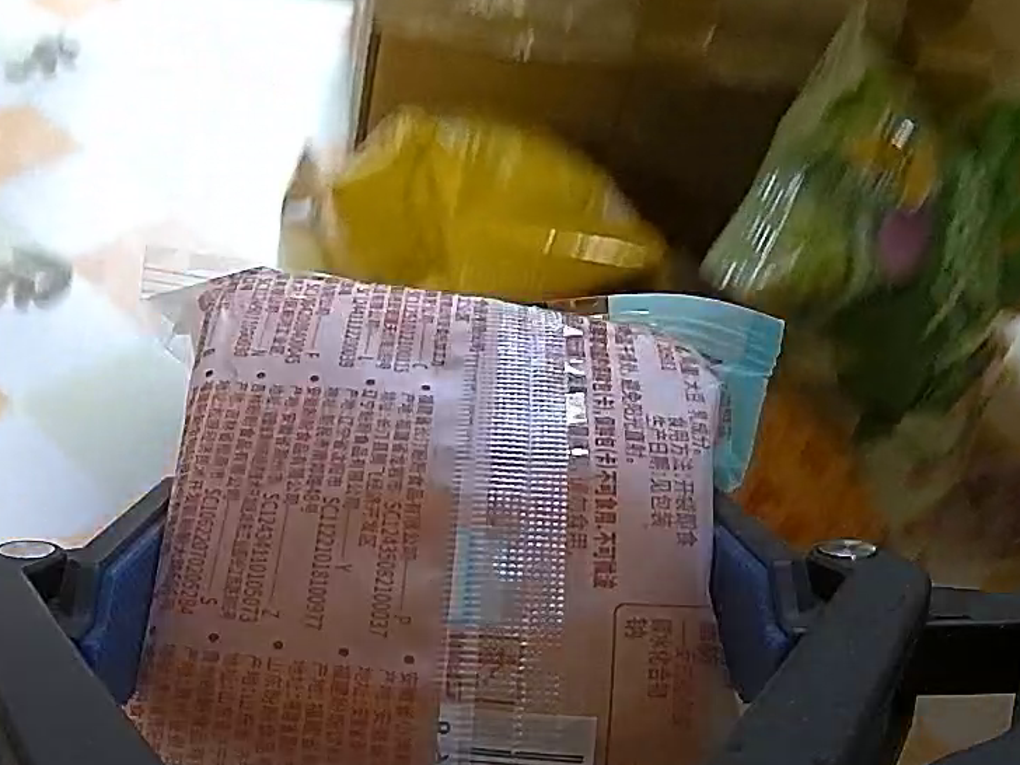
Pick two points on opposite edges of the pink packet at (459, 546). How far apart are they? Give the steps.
Physical size ≈ 6.7 cm
Edge pixels: (165, 546), (712, 547)
Size in the image = √((712 − 165)² + (547 − 546)²) = 547 px
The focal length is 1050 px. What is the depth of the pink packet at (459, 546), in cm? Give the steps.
Depth = focal length × physical size ÷ size in the image = 1050 × 6.7 ÷ 547 = 12.9 cm
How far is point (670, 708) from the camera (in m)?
0.113
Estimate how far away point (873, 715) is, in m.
0.071
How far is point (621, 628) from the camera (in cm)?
11.7
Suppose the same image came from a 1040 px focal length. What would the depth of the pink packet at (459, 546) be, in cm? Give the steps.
Depth = focal length × physical size ÷ size in the image = 1040 × 6.7 ÷ 547 = 12.7 cm
